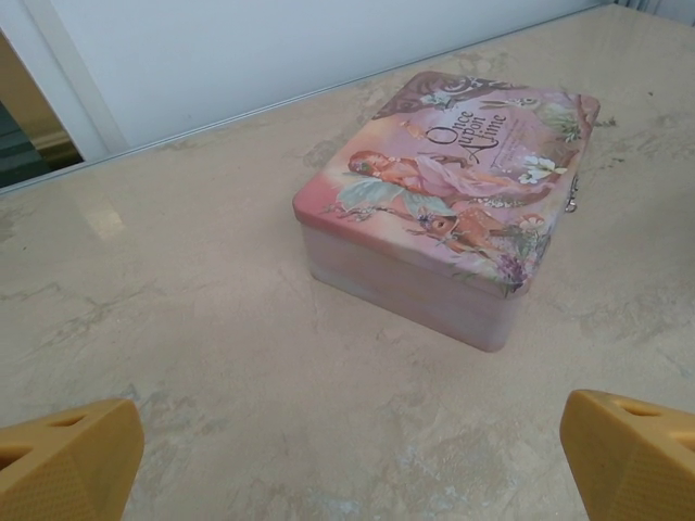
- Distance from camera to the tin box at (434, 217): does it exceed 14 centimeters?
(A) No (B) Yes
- (B) Yes
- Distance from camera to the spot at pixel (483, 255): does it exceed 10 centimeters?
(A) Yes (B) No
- (A) Yes
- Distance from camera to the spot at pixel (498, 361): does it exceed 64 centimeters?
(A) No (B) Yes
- (A) No
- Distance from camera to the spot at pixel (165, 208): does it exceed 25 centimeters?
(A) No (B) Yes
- (B) Yes
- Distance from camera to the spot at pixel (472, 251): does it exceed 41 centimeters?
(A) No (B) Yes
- (A) No
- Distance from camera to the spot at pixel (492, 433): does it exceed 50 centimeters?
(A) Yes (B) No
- (B) No
